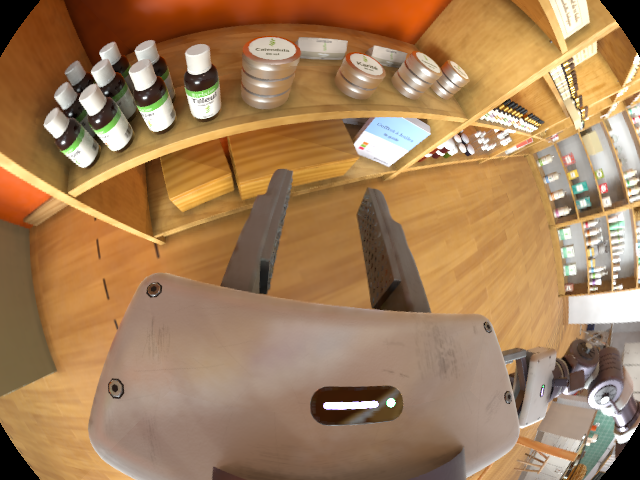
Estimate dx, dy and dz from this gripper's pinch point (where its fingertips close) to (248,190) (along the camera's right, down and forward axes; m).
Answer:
(-0.171, -0.080, 0.348)

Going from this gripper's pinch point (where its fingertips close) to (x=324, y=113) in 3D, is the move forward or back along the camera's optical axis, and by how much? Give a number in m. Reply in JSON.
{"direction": "forward", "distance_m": 0.128}

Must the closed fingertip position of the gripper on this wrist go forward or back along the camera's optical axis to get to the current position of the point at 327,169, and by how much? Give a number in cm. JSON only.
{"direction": "forward", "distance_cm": 40.0}

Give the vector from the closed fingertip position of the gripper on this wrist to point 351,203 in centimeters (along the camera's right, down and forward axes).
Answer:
(10.0, -8.6, 58.6)

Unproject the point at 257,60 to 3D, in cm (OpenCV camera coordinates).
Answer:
(-6.3, -18.2, 16.7)

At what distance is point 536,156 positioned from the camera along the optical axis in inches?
56.22

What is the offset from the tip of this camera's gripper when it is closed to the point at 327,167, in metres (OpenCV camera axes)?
(0.014, -0.143, 0.386)

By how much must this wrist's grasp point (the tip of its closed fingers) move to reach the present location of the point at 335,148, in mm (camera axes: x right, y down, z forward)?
(34, -189, 372)

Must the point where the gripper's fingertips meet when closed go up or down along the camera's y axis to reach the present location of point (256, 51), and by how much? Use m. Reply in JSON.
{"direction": "up", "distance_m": 0.163}

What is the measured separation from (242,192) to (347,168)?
0.937 ft

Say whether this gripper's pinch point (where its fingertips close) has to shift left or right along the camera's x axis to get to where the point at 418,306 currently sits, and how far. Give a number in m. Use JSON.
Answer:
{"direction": "right", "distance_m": 0.030}

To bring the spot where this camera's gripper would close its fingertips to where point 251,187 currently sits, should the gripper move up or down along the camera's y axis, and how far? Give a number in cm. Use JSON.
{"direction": "up", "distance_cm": 8.4}

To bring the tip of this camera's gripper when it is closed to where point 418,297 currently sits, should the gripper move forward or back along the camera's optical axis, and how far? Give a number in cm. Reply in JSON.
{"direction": "back", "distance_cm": 6.9}

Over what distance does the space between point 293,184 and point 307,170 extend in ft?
0.248

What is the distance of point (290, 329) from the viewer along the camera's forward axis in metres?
0.043

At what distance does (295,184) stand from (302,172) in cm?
7.1

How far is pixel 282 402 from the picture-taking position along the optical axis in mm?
32

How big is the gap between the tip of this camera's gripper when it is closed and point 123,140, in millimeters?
248

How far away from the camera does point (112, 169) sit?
0.177 meters

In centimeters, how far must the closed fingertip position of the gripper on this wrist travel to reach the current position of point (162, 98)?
20.1
